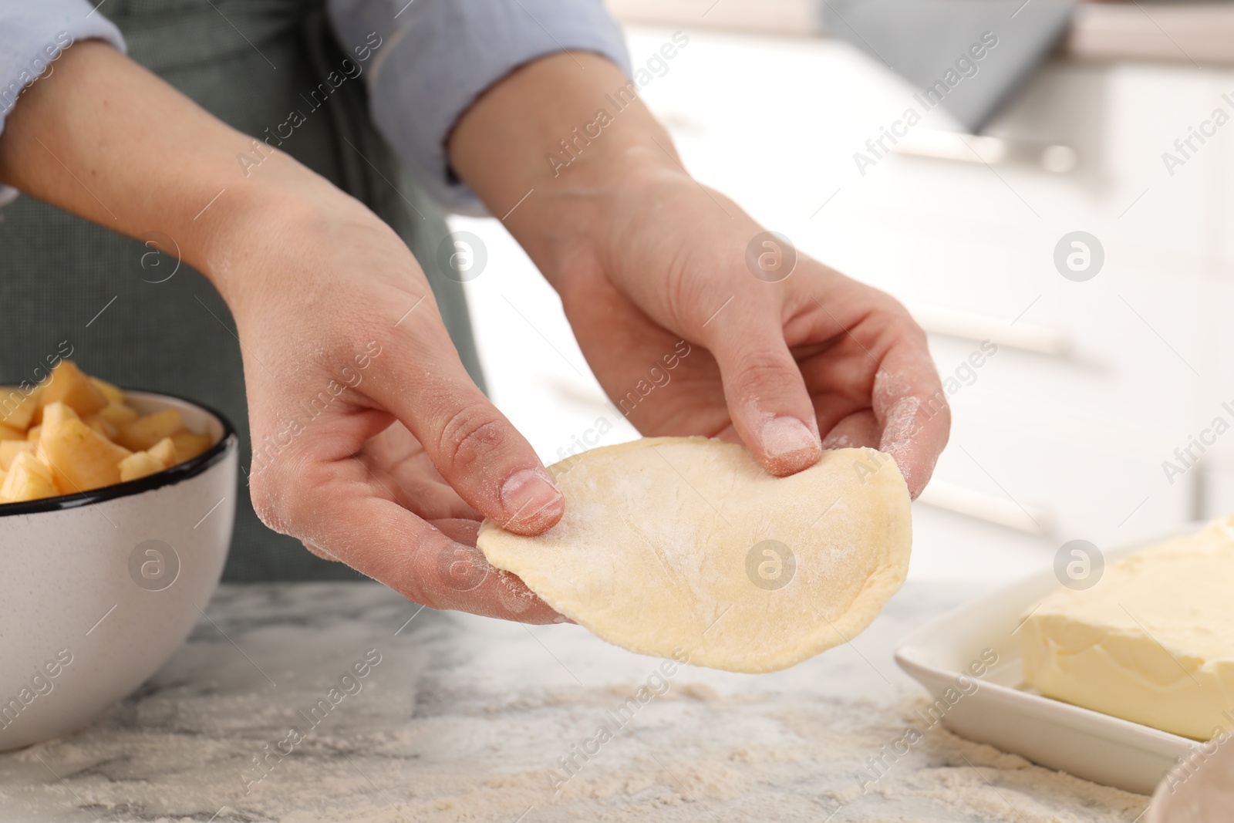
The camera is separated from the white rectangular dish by 446 millimetres.
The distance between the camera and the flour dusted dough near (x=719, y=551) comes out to 456 millimetres.
